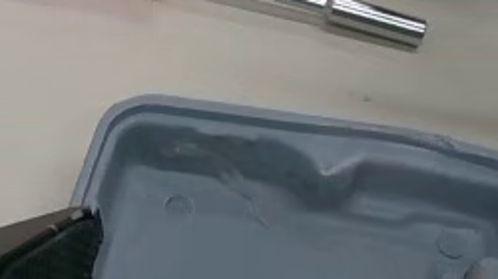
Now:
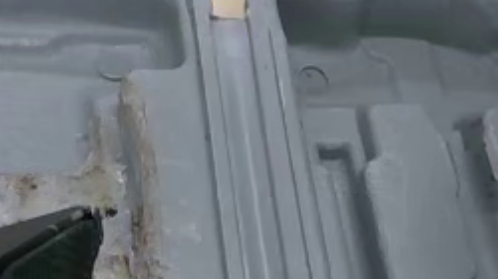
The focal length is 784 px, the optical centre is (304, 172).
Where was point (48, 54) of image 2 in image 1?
[405, 230]
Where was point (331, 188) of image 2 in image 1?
out of view
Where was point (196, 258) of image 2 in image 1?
out of view
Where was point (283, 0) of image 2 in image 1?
out of view
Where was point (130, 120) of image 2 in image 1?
out of view
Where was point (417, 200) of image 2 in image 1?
out of view
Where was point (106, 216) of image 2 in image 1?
out of view
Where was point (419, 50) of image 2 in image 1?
out of view
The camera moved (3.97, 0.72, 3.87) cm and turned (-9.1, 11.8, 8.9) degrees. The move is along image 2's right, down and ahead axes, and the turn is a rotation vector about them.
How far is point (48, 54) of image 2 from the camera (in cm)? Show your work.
Match in image 1: (405, 230)
Lens distortion: small
Without the rotation = (405, 230) rotated by (9.1, -11.8, -8.9) degrees = (241, 102)
Shift in x = 241 − 48 = 193 px
Pixels from centre = 241 − 304 = -63 px
Depth = (focal length × move right − pixels from centre × move ahead) ÷ shift = (784 × 3.97 − (-63) × 3.87) ÷ 193 = (3112.48 − (-243.81)) ÷ 193 = 3356.29 ÷ 193 = 17.4 cm
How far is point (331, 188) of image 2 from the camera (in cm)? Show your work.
Match in image 1: out of view, so can't triangulate
Depth by eye ≈ 16.4 cm
